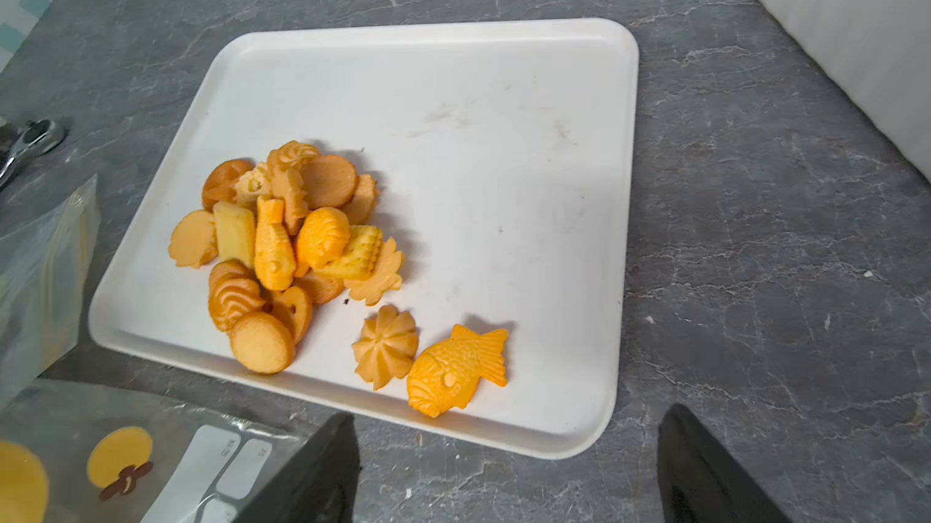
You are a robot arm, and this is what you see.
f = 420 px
Please tell me how far I should go up or down in the tool frame to center on the white tray at <485, 116>.

Just 0.007 m up.

How do I reposition the tool tip sideways and up or down so it's aimed at the ziploc bag at <99, 484>?

Approximately 0.265 m left and 0.184 m down.

Relative to the gripper, how far over to the left or right is the fish-shaped cookie at <464, 358>?

From here, 0.022 m left.

